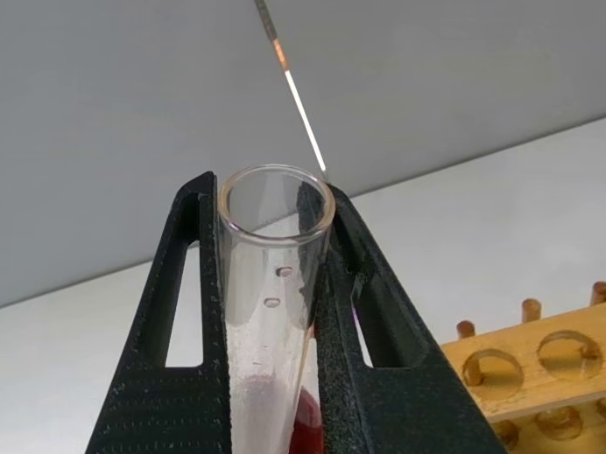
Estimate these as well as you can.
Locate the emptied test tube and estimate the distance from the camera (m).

(271, 286), 0.114 m

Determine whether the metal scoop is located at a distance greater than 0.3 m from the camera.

Not in view

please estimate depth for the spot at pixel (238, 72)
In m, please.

0.358 m

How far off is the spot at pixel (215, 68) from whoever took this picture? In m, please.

0.354 m

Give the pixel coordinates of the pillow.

No pillow in this image

